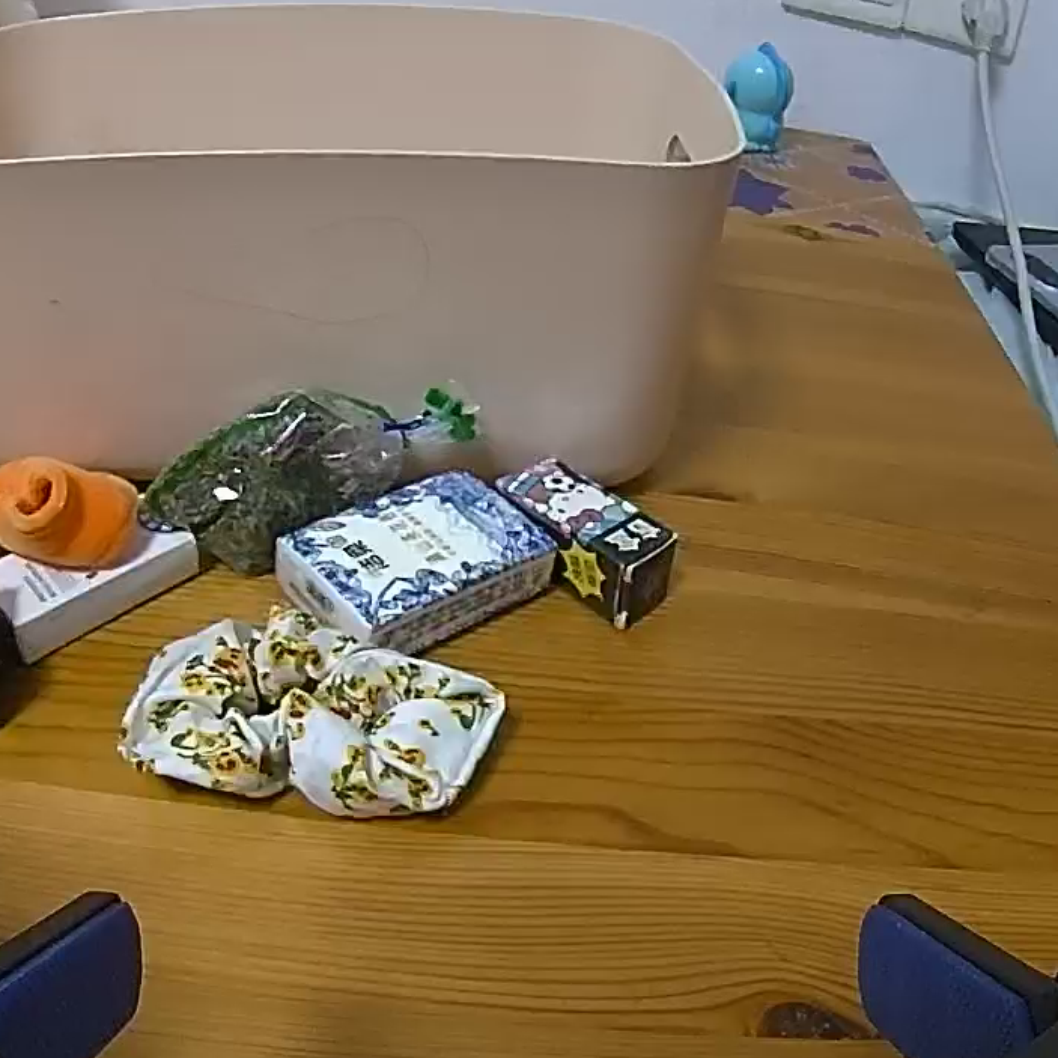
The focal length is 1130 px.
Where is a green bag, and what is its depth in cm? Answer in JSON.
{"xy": [265, 470], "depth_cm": 30.5}
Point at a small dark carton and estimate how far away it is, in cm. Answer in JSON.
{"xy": [599, 522], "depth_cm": 31.8}
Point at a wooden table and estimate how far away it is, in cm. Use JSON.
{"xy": [823, 763], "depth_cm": 29.1}
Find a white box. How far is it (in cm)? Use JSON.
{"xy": [86, 587], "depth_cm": 29.6}
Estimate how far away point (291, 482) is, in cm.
31.0
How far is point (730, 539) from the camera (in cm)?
35.9
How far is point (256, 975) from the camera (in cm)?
23.4
